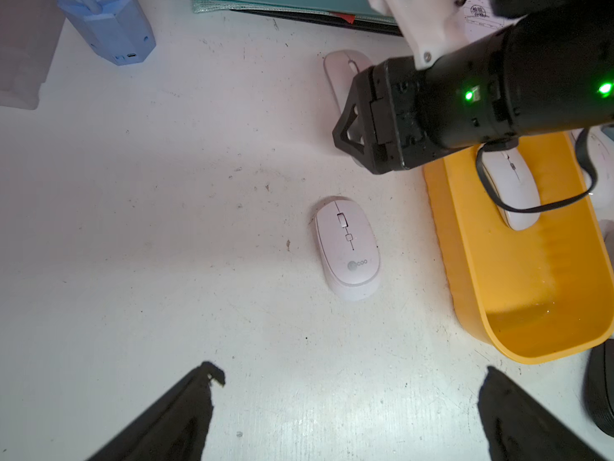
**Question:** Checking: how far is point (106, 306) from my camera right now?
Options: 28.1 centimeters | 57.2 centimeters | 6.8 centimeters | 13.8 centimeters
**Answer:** 28.1 centimeters

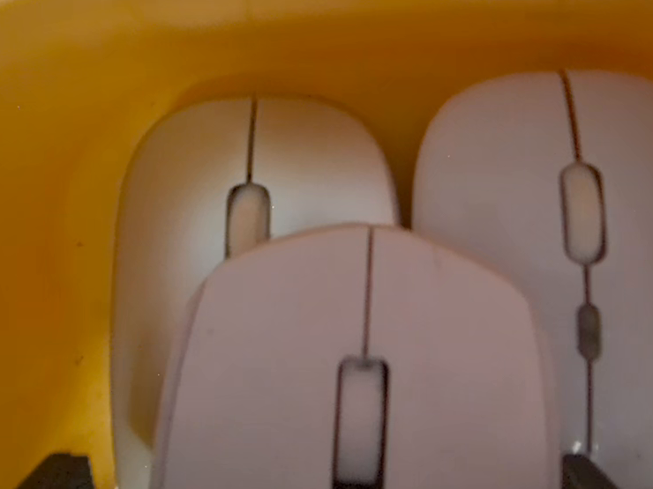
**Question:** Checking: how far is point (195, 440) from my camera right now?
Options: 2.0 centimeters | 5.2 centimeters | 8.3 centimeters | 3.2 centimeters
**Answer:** 8.3 centimeters

